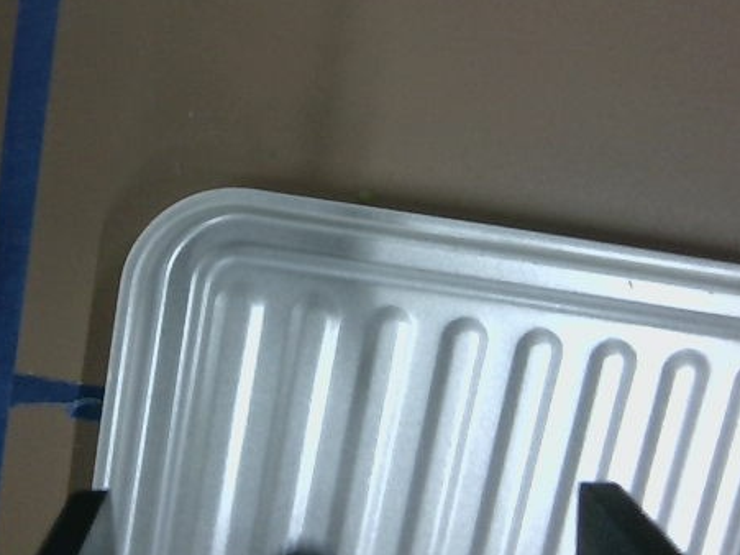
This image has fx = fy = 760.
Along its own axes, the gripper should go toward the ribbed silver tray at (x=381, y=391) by 0.014 m right and 0.009 m up.
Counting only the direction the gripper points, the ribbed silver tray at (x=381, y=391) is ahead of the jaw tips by 0.046 m.
